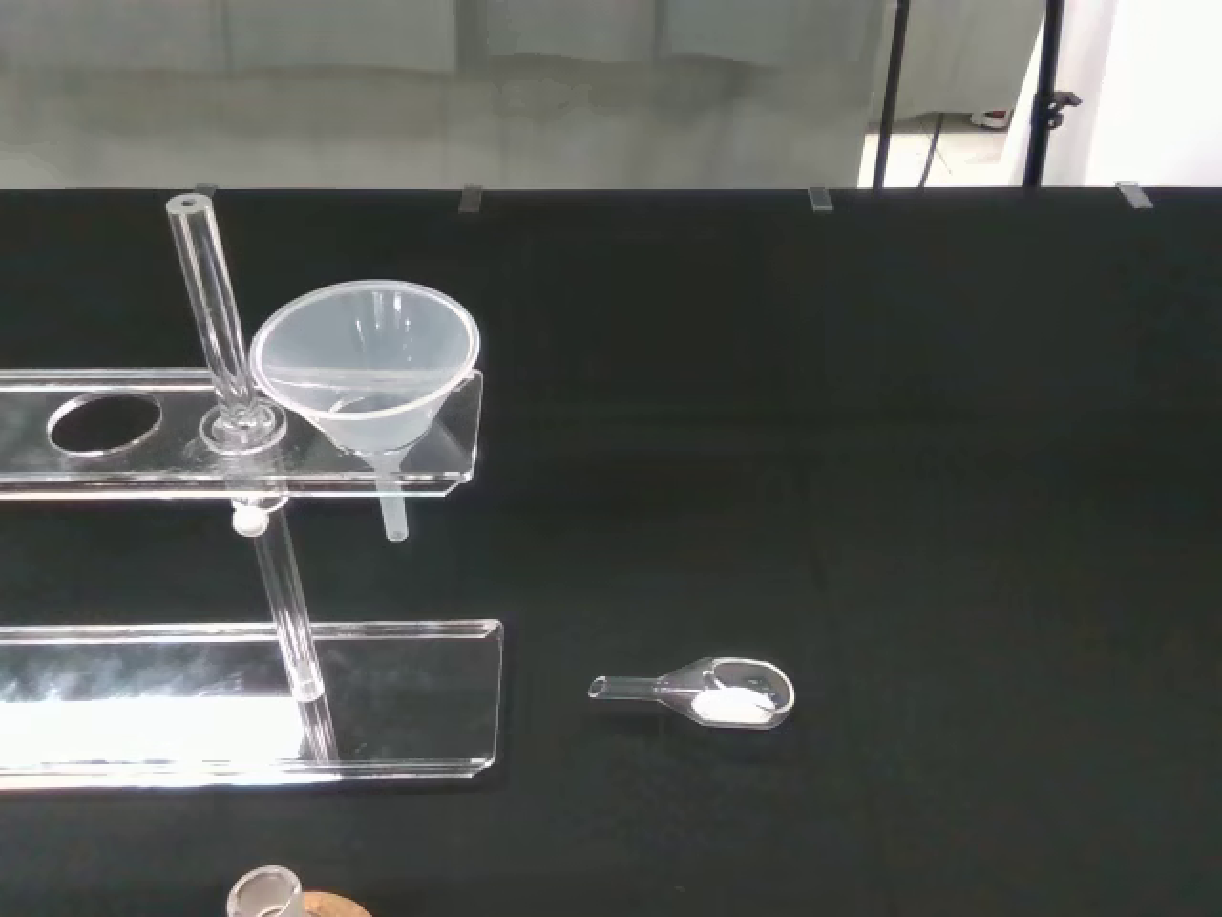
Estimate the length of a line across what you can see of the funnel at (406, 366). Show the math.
True size ~ 7.7 cm
Endpoints: (326, 436), (468, 314)
Size in pixels = sqrt((468 - 326)**2 + (436 - 314)**2) = 187 px
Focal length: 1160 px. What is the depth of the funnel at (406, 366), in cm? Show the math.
Distance = focal length * true size / size in pixels = 1160 * 7.7 / 187 = 47.8 cm
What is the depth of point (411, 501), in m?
0.734
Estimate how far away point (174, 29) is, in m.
1.396
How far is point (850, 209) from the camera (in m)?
1.036
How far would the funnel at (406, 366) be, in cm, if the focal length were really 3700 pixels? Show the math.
Distance = focal length * true size / size in pixels = 3700 * 7.7 / 187 = 152.4 cm
